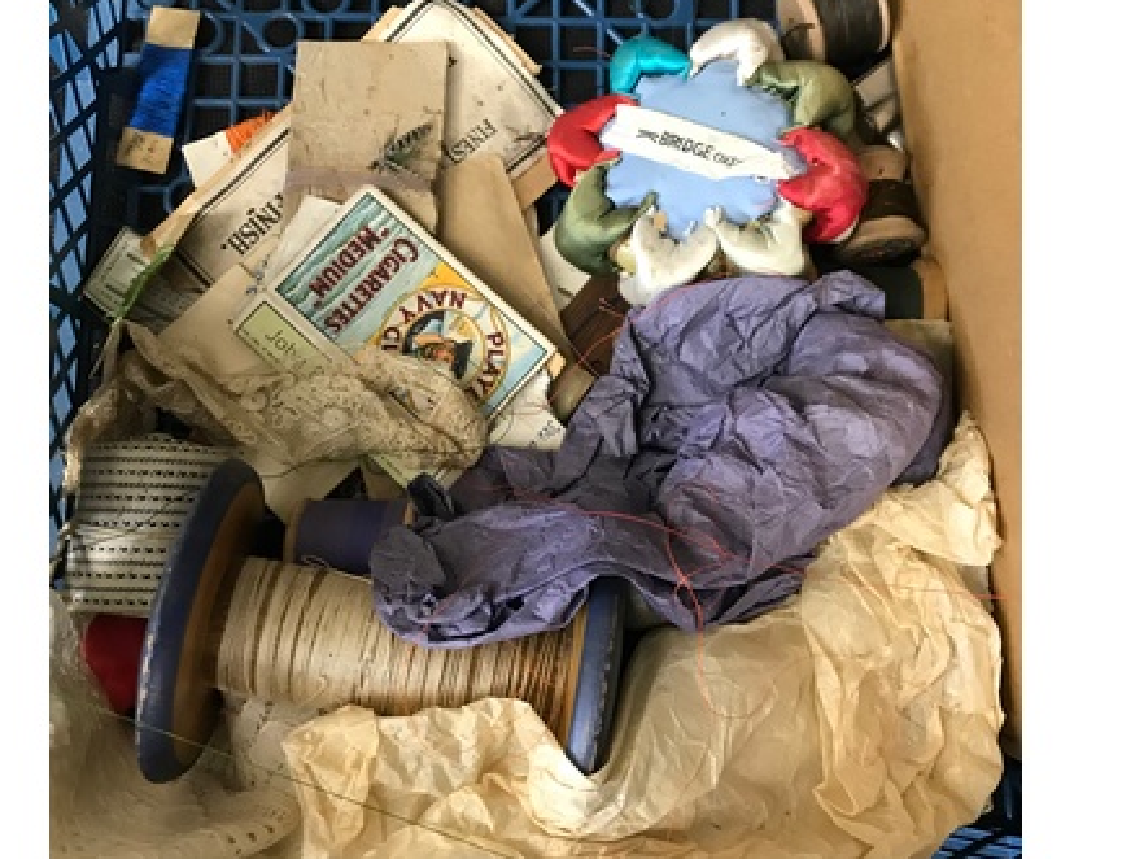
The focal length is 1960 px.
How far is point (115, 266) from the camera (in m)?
0.618
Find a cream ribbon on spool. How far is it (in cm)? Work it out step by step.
Position in the image: (367, 657)
Edges: (226, 626), (574, 686)
Size in pixels = sqrt((574 - 226)^2 + (686 - 626)^2) = 353 px
Physical size ≈ 9.3 cm
Depth = focal length * physical size / size in pixels = 1960 * 9.3 / 353 = 51.6 cm
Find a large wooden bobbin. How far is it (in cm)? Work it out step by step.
Position in the image: (338, 642)
Edges: (151, 621), (613, 678)
Size in pixels = sqrt((613 - 151)^2 + (678 - 621)^2) = 466 px
Physical size ≈ 12.3 cm
Depth = focal length * physical size / size in pixels = 1960 * 12.3 / 466 = 51.7 cm
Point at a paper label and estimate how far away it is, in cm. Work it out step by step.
Position in the image: (691, 146)
Edges: (608, 125), (795, 172)
Size in pixels = sqrt((795 - 608)^2 + (172 - 125)^2) = 193 px
Physical size ≈ 5.4 cm
Depth = focal length * physical size / size in pixels = 1960 * 5.4 / 193 = 54.8 cm
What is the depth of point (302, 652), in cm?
51.6
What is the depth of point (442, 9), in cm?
63.3
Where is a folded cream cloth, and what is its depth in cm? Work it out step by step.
Position in the image: (278, 406)
Edges: (92, 395), (481, 416)
Size in pixels = sqrt((481 - 92)^2 + (416 - 395)^2) = 390 px
Physical size ≈ 11.6 cm
Depth = focal length * physical size / size in pixels = 1960 * 11.6 / 390 = 58.3 cm
